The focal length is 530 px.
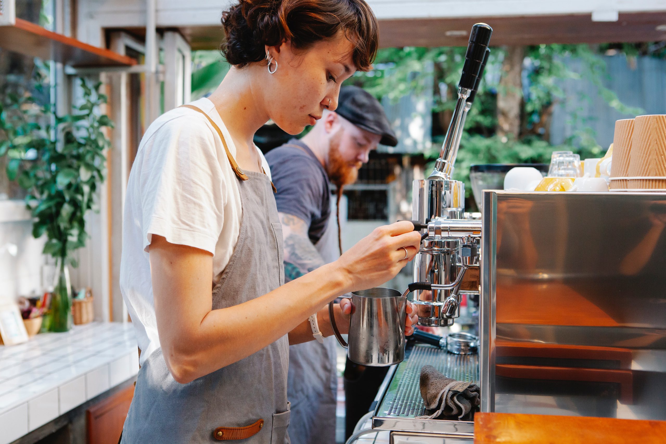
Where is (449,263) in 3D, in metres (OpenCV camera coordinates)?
(0.20, 0.07, 0.92)

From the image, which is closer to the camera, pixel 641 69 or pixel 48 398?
pixel 48 398

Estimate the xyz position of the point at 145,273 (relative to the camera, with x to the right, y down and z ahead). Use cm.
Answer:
(-29, 8, 81)

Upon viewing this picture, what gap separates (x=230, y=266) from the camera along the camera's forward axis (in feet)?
2.64

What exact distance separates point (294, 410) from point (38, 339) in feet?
3.58

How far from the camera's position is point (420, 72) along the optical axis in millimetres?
5789

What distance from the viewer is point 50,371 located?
165cm

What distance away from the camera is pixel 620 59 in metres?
5.84

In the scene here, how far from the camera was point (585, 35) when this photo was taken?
88.0 inches

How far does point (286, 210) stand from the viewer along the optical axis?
1.59m

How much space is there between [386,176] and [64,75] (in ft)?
15.3

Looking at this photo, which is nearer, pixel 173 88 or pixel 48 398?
pixel 48 398

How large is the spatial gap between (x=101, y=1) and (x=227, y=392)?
1995 mm

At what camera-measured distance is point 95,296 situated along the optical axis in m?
2.34

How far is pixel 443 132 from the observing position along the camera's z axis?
20.7 feet

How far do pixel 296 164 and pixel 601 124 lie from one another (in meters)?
5.35

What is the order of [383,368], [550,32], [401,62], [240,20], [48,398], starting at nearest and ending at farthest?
[240,20], [48,398], [383,368], [550,32], [401,62]

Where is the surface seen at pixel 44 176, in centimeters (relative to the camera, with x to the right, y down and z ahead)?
(-117, -19, 214)

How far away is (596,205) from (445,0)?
1.50m

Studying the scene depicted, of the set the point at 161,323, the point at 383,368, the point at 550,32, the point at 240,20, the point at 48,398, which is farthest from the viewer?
the point at 550,32

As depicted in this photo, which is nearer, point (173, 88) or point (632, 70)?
point (173, 88)

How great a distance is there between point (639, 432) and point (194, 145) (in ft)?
2.14

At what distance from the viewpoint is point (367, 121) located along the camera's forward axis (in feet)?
6.39
